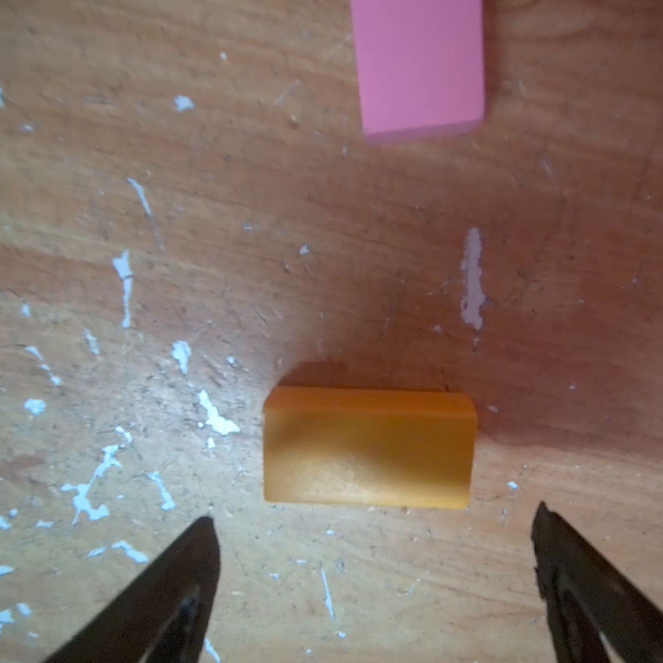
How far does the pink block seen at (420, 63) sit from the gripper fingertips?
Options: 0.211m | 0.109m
0.109m

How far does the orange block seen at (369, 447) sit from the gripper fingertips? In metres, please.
0.022m

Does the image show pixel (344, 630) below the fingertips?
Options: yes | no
yes

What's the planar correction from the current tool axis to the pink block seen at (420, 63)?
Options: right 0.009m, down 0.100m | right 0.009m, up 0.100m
right 0.009m, up 0.100m

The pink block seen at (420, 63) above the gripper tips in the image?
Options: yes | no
yes

